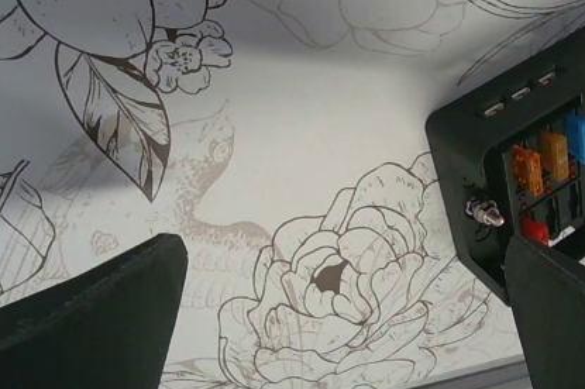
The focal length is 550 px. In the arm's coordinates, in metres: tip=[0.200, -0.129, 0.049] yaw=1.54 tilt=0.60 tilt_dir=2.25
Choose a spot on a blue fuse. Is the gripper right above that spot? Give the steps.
Blue fuse: at (580, 127)
Going straight down, the gripper lands at: (268, 174)
Error right in the picture: about 0.108 m
Error up in the picture: about 0.008 m
Picture right, in the arm's axes = (cos(yaw), sin(yaw)) = (cos(1.54), sin(1.54)) = (0.031, 1.000)
Picture up, in the arm's axes = (-sin(yaw), cos(yaw)) = (-1.000, 0.031)
Move = error right * picture right + error up * picture up = 0.108 * (0.031, 1.000) + 0.008 * (-1.000, 0.031) = (-0.005, 0.108) m
Goal = tip + move = (0.200, -0.129) + (-0.005, 0.108) = (0.195, -0.021) m
Length of the move = sqrt((-0.005)^2 + 0.108^2) = 0.108 m
Lined up (within 0.02 m)? 0.108 >= 0.02, so no
